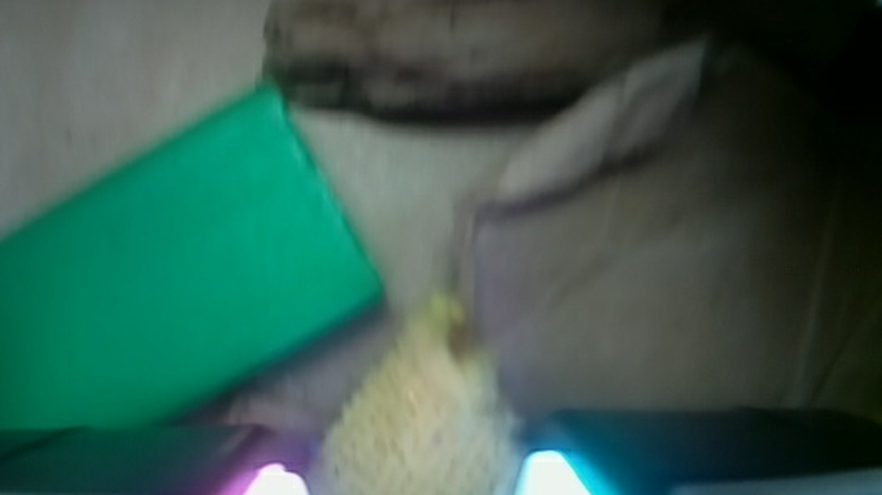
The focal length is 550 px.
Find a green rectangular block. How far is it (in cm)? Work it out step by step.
Pixel: (210, 255)
Edges: (56, 205), (174, 415)
Size in the image = √((174 - 56)² + (415 - 205)²) = 241 px
True size ≈ 2.9 cm
Distance from the camera = focal length × true size / size in the image = 550 × 2.9 / 241 = 6.6 cm
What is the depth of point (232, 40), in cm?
7.9
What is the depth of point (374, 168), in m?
0.079
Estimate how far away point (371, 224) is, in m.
0.079
